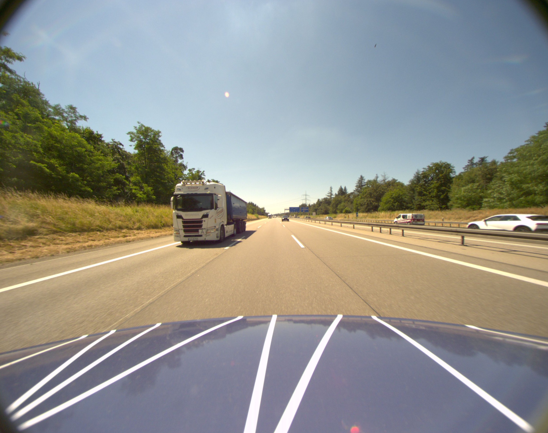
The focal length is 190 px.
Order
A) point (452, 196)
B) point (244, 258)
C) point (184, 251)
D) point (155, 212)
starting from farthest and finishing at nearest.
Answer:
point (452, 196), point (155, 212), point (184, 251), point (244, 258)

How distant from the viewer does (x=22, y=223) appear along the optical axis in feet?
32.4

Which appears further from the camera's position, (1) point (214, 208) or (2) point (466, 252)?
(1) point (214, 208)

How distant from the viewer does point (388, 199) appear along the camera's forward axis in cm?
6896

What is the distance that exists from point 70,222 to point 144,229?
5723 millimetres

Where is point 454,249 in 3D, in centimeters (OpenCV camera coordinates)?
(793, 146, 845)

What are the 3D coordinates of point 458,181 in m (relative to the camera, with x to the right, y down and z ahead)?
(50.84, -9.68, 53.05)

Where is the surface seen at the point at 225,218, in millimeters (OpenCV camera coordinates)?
(-3257, 150, 12781)

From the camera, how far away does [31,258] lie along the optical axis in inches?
324

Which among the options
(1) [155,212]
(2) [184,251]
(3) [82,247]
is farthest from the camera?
(1) [155,212]

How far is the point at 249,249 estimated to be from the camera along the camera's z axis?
9798 millimetres

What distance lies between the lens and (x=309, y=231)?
19.6m

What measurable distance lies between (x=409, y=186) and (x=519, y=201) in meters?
48.1

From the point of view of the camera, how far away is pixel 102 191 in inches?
938

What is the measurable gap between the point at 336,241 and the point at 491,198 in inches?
2043

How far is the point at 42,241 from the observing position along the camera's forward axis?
32.2 feet

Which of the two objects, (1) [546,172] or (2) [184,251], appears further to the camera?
(1) [546,172]

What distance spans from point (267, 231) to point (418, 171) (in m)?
65.4

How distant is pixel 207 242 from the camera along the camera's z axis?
1280 cm

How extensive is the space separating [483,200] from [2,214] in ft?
228

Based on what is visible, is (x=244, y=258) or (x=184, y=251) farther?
(x=184, y=251)

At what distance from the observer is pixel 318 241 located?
1207 centimetres

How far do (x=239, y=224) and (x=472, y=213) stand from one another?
3586cm
